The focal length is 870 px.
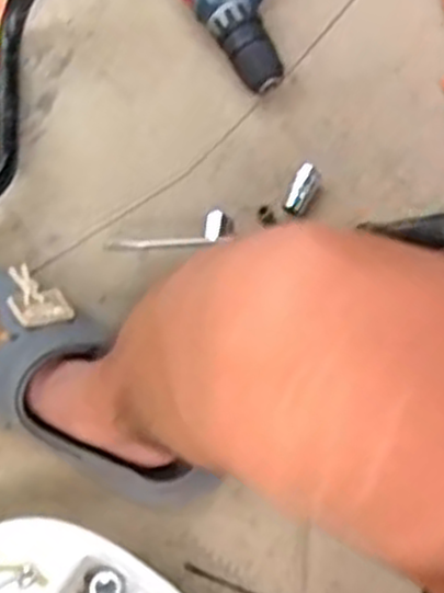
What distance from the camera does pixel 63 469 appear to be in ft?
2.20

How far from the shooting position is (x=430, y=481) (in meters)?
0.24

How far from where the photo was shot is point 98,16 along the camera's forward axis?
0.79 meters

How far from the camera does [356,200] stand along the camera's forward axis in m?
0.72

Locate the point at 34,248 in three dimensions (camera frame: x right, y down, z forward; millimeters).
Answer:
(-152, -38, 729)

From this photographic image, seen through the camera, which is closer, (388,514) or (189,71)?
(388,514)

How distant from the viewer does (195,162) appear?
29.35 inches

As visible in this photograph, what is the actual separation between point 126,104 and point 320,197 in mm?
184

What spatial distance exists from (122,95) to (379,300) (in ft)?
1.84

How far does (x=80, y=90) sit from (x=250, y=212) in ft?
0.60

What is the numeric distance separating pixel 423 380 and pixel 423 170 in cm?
51.6

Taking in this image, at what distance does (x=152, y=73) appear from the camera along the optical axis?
0.77 metres

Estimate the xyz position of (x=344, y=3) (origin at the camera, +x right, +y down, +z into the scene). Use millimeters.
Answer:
(107, -252, 777)

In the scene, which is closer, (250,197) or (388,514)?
(388,514)

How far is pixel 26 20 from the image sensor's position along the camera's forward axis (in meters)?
0.78

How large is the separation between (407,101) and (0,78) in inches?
13.32

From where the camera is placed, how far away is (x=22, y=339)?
0.64 meters

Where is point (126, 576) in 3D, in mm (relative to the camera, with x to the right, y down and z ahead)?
(-70, 206, 632)

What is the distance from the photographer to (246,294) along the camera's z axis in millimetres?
256

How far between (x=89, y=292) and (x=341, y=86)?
0.28 metres
